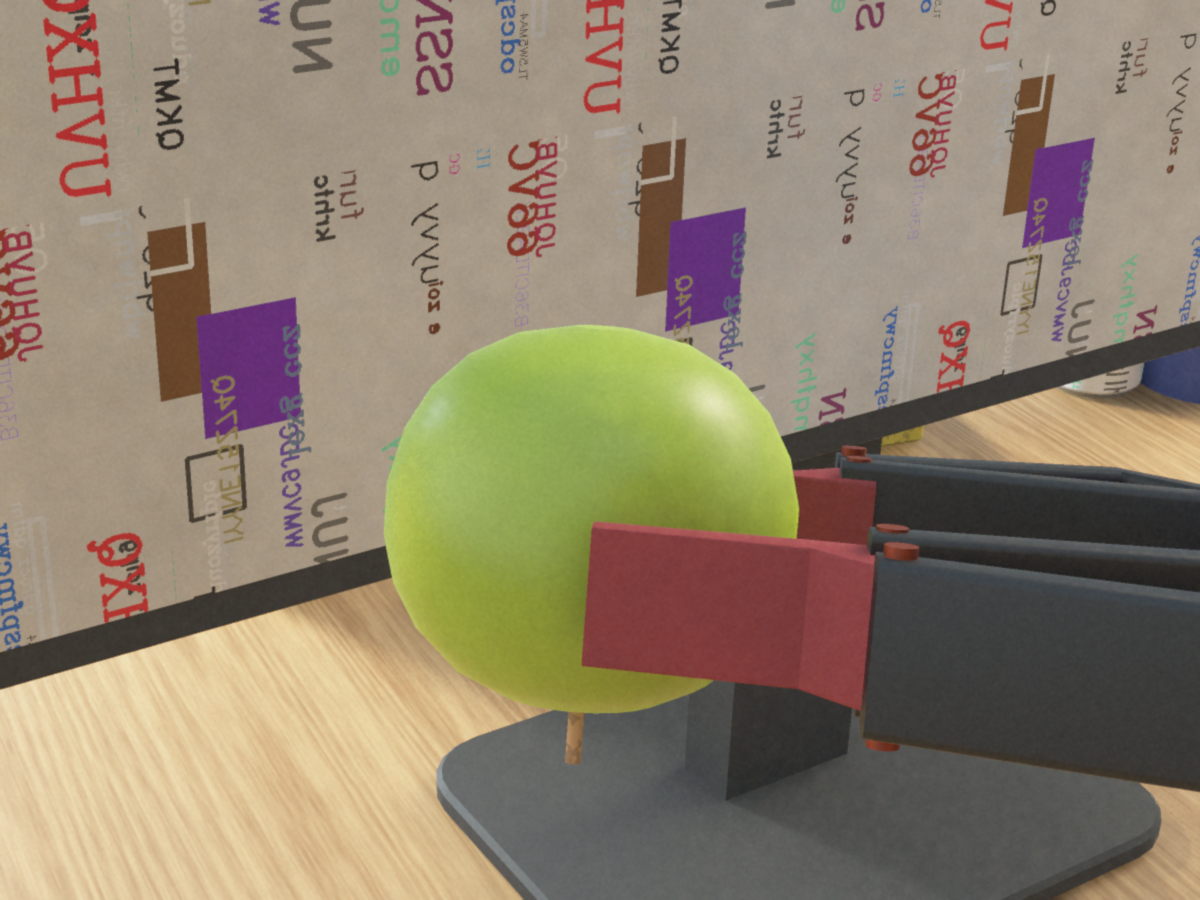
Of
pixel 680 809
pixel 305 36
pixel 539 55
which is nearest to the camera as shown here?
pixel 305 36

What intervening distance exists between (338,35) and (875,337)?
0.713 ft

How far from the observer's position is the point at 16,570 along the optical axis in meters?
0.47

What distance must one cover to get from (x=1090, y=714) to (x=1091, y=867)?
437mm

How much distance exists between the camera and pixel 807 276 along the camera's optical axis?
1.892 ft

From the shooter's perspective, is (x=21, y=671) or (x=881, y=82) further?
(x=881, y=82)

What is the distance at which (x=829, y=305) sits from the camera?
1.925 feet

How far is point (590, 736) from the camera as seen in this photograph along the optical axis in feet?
2.31

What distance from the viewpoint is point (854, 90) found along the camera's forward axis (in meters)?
0.56

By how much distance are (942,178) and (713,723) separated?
20.5 centimetres

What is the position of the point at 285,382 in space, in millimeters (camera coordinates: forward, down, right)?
(491, -17, -81)

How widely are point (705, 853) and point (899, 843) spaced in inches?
2.64

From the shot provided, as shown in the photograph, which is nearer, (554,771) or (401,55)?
(401,55)

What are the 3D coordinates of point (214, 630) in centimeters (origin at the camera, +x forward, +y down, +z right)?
(77.6, 7.3, -15.6)

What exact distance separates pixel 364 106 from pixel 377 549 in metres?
0.13

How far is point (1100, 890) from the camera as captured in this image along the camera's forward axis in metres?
0.65

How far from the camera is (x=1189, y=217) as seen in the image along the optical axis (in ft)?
2.18

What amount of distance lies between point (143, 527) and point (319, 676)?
0.897 ft

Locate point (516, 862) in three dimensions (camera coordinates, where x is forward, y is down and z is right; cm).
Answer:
(63.8, 13.8, -2.8)

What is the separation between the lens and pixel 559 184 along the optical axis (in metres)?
0.51

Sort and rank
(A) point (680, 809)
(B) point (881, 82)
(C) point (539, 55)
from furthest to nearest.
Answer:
(A) point (680, 809), (B) point (881, 82), (C) point (539, 55)

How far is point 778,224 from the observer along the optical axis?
0.56 m

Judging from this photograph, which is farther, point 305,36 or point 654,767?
point 654,767
